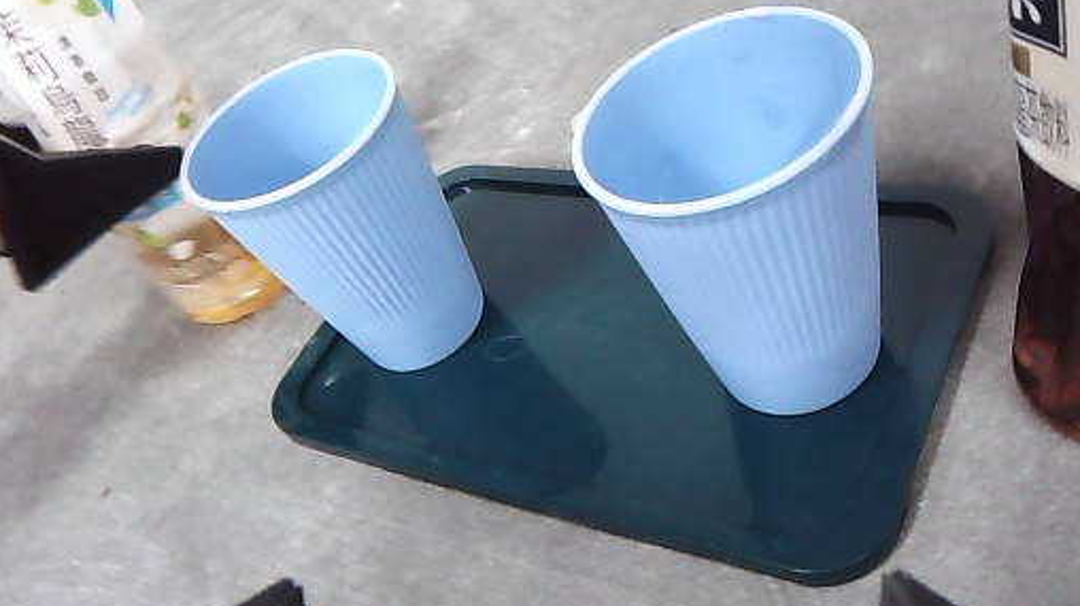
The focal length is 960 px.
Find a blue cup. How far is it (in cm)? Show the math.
Position in the image: (728, 145)
Endpoints: (719, 17), (732, 394)
Size in the image = √((732 − 719)² + (394 − 17)²) = 377 px
Actual size ≈ 11.9 cm
Distance = focal length × actual size ÷ size in the image = 960 × 11.9 ÷ 377 = 30.3 cm
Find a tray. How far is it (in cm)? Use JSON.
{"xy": [581, 411], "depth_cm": 35.9}
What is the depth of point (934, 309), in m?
0.327
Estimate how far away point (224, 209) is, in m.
0.324
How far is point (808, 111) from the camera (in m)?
0.292
